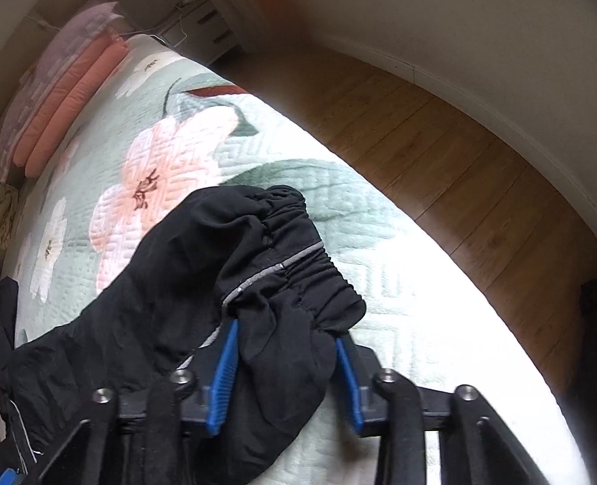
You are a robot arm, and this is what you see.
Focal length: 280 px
Question: I need the depth offset of the sleeve cuff at pixel (299,261) relative to the point at (359,422), please. I need it in inches. A rough figure will do.
Answer: 2

Question: Estimate depth: the point at (432,71). I need it in inches. A rough figure will do.
Answer: 27

Question: Give the depth of the point at (63,209) relative to the camera. I need it in inches. A rough figure will do.
Answer: 14

Question: Depth of the point at (139,162) from the viewer in inches? A rough figure will do.
Answer: 10

Question: For this image, determine the depth of the point at (467,68). I need it in inches. A rough figure will do.
Answer: 22

Question: how far away is the point at (280,129) from the camera in this shot
I need it in inches. A rough figure will do.
Answer: 8

Question: Along the viewing direction, how far away is the point at (446,385) in inches? A rough figure will do.
Answer: 4

